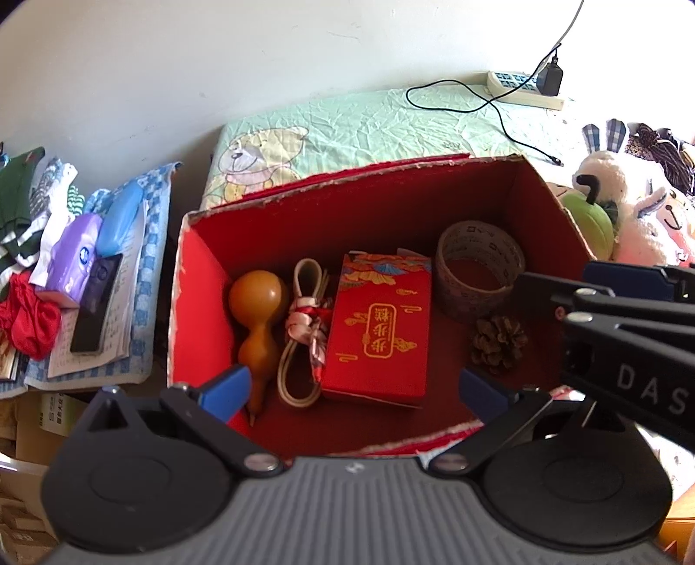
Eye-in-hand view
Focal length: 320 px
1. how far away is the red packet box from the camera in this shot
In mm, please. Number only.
257
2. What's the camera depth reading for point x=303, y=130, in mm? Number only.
496
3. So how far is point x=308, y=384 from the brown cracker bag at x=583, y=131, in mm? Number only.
not visible
